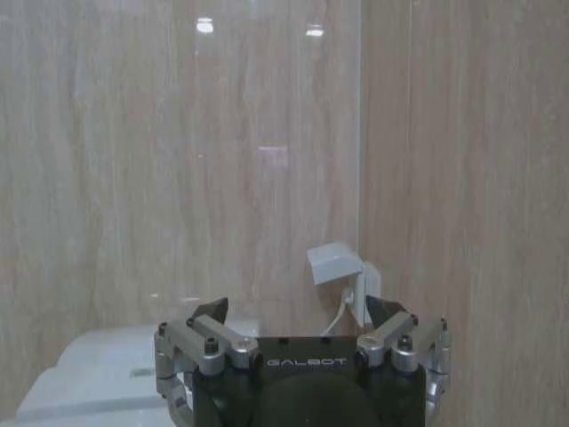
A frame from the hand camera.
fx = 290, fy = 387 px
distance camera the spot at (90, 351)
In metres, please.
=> 0.587 m
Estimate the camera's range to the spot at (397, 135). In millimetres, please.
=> 581 mm
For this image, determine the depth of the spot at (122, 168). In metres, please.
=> 0.714 m
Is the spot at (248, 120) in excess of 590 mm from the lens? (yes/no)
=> Yes
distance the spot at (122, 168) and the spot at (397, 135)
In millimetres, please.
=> 650 mm
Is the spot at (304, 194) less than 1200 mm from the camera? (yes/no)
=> Yes
